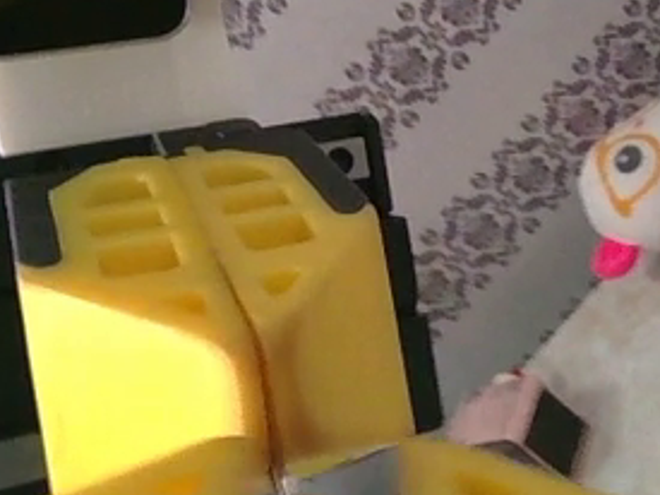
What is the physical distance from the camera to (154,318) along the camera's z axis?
11.2 cm

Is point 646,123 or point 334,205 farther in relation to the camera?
point 646,123

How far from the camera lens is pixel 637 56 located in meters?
0.730

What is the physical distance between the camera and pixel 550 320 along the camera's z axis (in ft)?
2.571

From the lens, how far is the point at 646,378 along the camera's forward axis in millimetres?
595

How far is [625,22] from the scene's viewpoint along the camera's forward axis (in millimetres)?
722

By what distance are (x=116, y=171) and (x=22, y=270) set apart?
0.036 metres

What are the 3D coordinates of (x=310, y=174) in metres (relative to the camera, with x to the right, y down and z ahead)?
(-0.003, -0.012, 0.151)

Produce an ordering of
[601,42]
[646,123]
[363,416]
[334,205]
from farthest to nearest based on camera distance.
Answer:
[601,42] → [646,123] → [334,205] → [363,416]

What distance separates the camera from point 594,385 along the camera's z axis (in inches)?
24.91

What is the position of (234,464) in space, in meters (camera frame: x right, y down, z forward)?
(-0.008, 0.019, 0.086)

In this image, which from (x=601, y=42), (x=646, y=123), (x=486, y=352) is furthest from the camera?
(x=486, y=352)

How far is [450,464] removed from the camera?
0.086 meters

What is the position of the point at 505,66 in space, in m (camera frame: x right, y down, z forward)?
(0.136, -0.141, 0.721)

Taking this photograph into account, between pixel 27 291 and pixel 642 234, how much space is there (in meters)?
0.546

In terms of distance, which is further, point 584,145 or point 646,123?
point 584,145

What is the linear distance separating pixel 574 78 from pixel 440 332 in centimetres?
22.9

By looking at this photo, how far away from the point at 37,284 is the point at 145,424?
0.075ft

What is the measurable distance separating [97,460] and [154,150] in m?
0.073

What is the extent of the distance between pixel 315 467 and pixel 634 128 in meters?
0.570

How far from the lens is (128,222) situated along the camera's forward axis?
14.0 centimetres

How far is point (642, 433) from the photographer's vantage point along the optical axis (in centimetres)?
56.9
